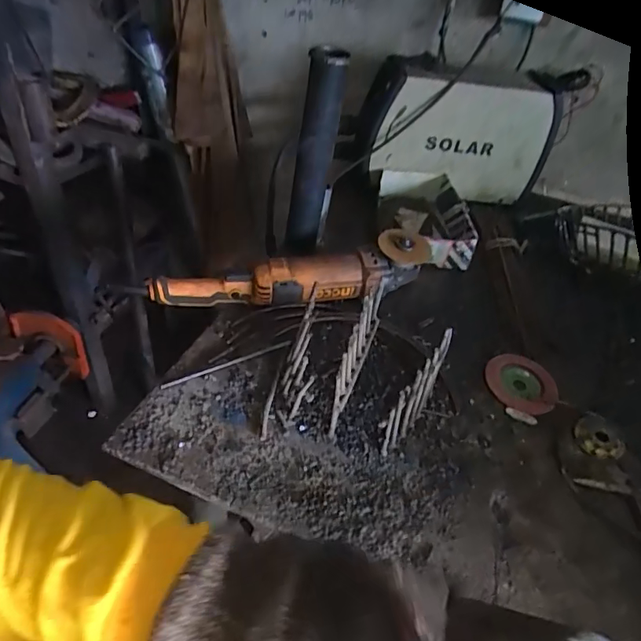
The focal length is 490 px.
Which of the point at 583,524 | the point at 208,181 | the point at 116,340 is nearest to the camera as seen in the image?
the point at 583,524

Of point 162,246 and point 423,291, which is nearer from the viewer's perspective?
point 423,291

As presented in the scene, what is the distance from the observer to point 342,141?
1.013 metres

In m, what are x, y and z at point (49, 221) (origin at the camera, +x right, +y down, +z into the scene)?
(-0.631, -0.230, 1.132)

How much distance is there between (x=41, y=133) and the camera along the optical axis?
93.2cm

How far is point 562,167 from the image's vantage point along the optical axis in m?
1.039

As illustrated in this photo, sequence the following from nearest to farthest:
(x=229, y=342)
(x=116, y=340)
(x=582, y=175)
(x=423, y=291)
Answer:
(x=229, y=342) < (x=423, y=291) < (x=582, y=175) < (x=116, y=340)

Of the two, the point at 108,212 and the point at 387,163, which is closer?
the point at 387,163

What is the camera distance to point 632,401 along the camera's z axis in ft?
2.053

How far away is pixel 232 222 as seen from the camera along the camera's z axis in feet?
4.311

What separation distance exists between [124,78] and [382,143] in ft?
2.566

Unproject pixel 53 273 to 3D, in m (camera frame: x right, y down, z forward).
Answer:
(-0.684, -0.120, 1.241)

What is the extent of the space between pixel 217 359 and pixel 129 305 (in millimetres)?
1004

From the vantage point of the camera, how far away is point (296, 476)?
19.23 inches

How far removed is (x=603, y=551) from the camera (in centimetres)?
46.7

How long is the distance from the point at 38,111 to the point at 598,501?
107.6cm

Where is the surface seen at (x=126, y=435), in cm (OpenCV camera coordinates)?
(-19.4, 11.5, 48.7)

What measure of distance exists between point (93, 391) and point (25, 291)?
1.078ft

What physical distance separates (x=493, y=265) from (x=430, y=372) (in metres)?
0.369

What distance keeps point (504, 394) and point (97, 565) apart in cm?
52.6

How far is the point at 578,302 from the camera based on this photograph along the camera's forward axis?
2.534 feet

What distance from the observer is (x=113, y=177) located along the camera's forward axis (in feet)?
3.403

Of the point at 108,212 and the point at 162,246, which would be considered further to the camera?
the point at 162,246
